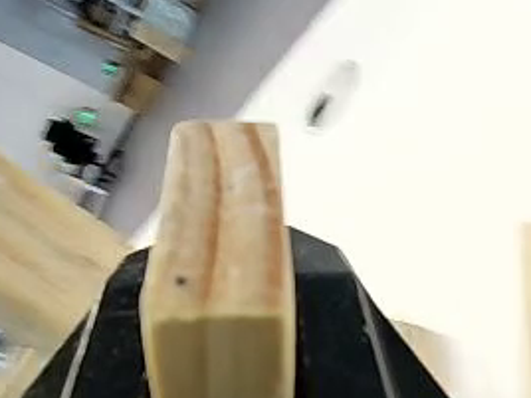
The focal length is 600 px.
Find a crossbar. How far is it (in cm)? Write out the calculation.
Pixel: (222, 226)
Opposite edges: (149, 390), (294, 390)
Size in the image = 294 - 149 = 145 px
Actual size: about 1.4 cm
Distance = focal length * actual size / size in the image = 600 * 1.4 / 145 = 5.8 cm
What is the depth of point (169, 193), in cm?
6.8
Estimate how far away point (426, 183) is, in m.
0.284
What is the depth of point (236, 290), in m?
0.056
